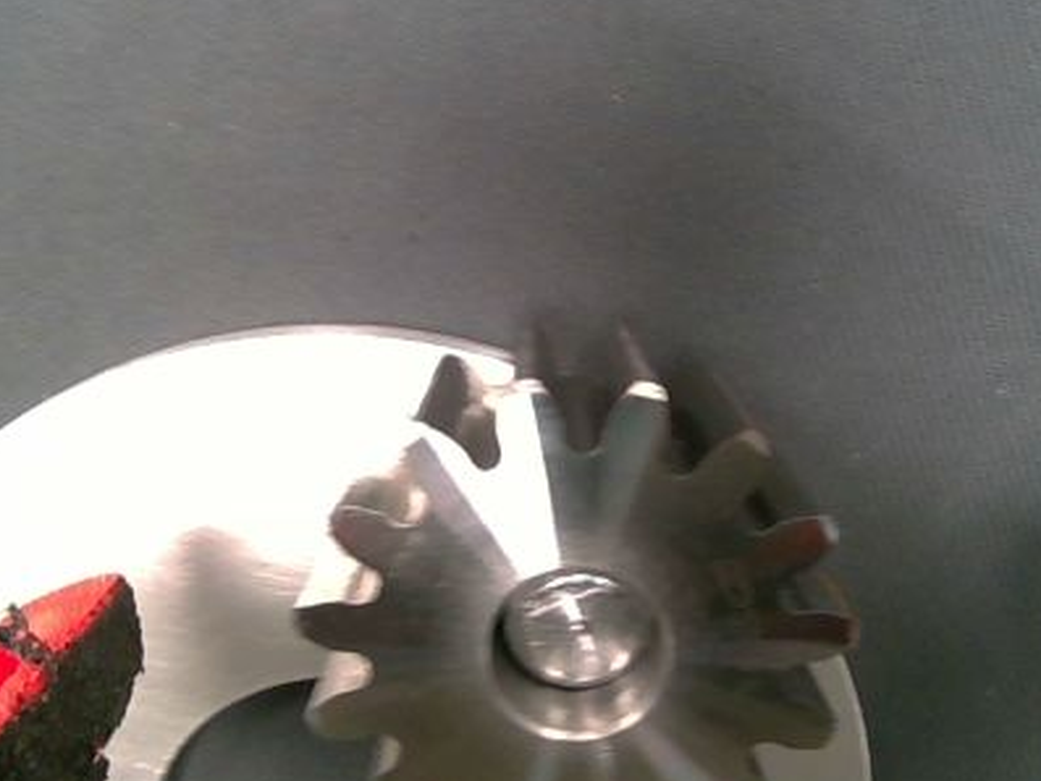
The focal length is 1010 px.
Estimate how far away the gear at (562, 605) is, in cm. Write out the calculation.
Actual span ≈ 4.1 cm
Edge pixels: (383, 476), (755, 745)
Span in pixels = √((755 - 383)² + (745 - 476)²) = 459 px
Distance = focal length · actual span / span in pixels = 1010 · 4.1 / 459 = 9.0 cm
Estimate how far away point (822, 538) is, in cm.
8.5
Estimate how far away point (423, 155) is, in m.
0.115
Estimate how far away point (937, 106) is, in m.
0.116
